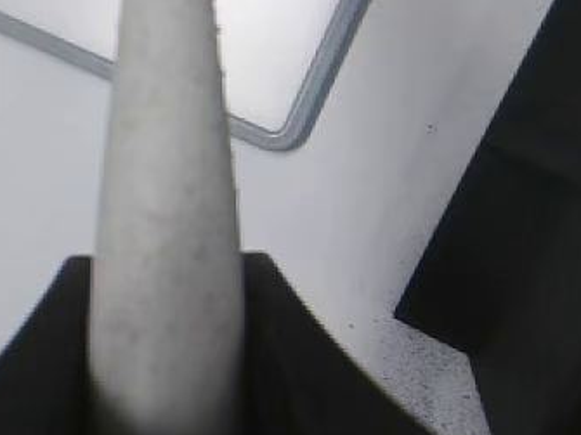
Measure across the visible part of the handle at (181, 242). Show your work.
True size ≈ 1.7 cm
Opposite edges: (96, 242), (238, 242)
Size in the image = 238 − 96 = 142 px
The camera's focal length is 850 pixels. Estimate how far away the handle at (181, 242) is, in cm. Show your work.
Distance from the camera = focal length × true size ÷ size in the image = 850 × 1.7 ÷ 142 = 10.2 cm
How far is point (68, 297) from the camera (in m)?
0.102
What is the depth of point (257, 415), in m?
0.090
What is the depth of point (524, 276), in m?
0.282
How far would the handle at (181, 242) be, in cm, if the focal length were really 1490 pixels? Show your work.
Distance from the camera = focal length × true size ÷ size in the image = 1490 × 1.7 ÷ 142 = 17.8 cm
